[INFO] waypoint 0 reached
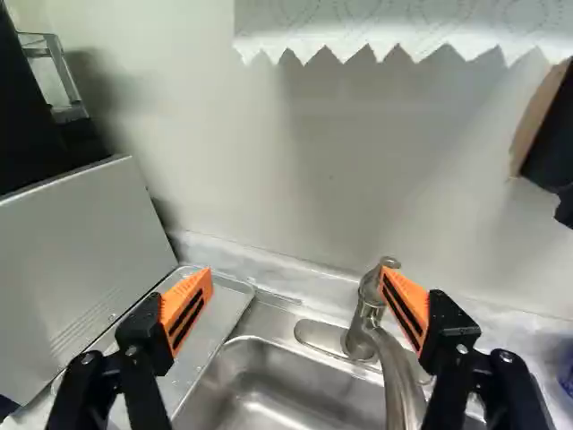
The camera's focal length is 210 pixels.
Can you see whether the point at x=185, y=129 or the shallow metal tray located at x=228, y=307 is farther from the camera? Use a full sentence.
Of the point at x=185, y=129 and the shallow metal tray located at x=228, y=307, the one with the larger depth is the shallow metal tray located at x=228, y=307.
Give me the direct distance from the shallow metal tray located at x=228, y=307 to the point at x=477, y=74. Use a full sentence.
Taking depth into account, the shallow metal tray located at x=228, y=307 and the point at x=477, y=74 are 57.5 cm apart.
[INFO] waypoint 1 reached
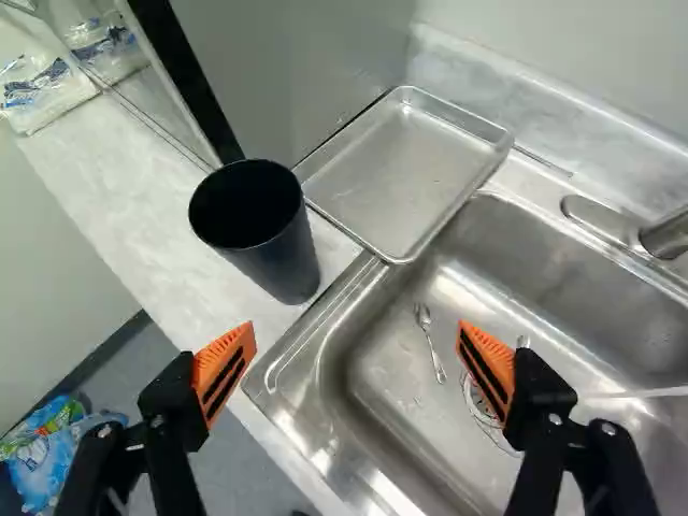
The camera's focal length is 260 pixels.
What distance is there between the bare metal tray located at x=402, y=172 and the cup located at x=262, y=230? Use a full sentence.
A straight line from the bare metal tray located at x=402, y=172 to the cup located at x=262, y=230 would be 26.0 cm long.
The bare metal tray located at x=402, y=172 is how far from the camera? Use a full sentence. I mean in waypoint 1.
The bare metal tray located at x=402, y=172 is at a depth of 42.7 cm.
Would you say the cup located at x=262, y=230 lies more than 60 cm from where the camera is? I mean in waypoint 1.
No.
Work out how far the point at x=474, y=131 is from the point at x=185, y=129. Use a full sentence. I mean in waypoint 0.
The estimated distance from the point at x=185, y=129 to the point at x=474, y=131 is 47.6 cm.
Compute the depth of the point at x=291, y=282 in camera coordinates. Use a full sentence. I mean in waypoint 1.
From where the picture was taken, the point at x=291, y=282 is about 26.9 cm away.
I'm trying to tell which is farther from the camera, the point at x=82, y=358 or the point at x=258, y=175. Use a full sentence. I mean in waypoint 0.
Of the point at x=82, y=358 and the point at x=258, y=175, the more remote from the camera is the point at x=258, y=175.
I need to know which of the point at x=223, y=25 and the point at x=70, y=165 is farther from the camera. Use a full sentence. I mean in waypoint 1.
Between the point at x=70, y=165 and the point at x=223, y=25, the one that lies farther from the camera is the point at x=70, y=165.
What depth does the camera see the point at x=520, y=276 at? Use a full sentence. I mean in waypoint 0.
The camera sees the point at x=520, y=276 at a depth of 35.0 cm.
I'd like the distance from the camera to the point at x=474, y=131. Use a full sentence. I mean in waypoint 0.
Seen from the camera, the point at x=474, y=131 lies at a depth of 27.2 cm.
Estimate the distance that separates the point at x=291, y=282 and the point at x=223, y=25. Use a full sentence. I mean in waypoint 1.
Between the point at x=291, y=282 and the point at x=223, y=25, the distance is 24.1 cm.
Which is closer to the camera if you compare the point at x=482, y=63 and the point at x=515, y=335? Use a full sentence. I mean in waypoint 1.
Comparing the point at x=482, y=63 and the point at x=515, y=335, the smaller distance from the camera belongs to the point at x=482, y=63.
